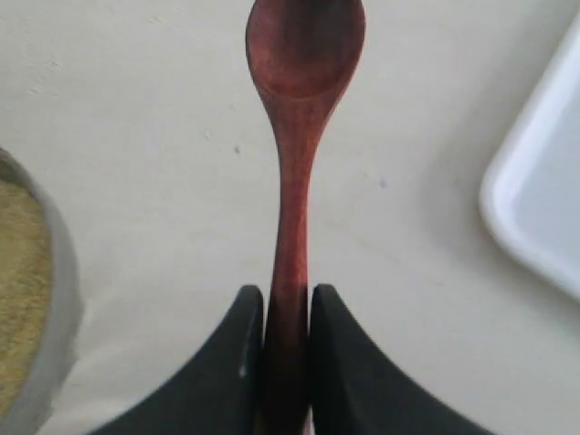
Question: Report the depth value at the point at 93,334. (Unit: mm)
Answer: 196 mm

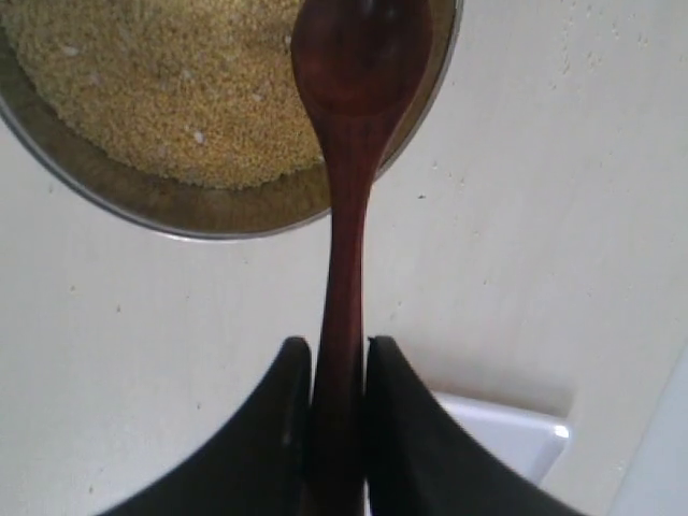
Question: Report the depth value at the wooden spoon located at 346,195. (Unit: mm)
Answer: 115 mm

